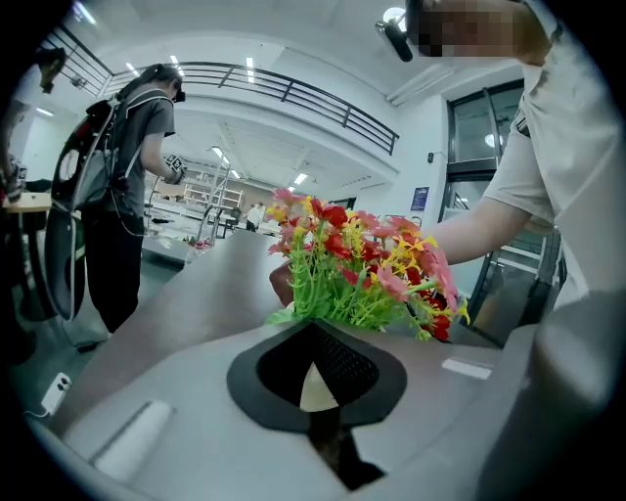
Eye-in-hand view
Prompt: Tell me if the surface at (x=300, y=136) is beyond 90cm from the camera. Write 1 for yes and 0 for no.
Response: 1

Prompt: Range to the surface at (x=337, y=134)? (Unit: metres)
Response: 2.239m

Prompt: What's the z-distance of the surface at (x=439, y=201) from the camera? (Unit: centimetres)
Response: 202.6cm

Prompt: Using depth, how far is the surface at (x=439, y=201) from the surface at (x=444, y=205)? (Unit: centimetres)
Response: 17.0cm

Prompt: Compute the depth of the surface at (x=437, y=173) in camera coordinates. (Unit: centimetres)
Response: 193.4cm

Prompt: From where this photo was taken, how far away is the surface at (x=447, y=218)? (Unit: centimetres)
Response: 200.8cm

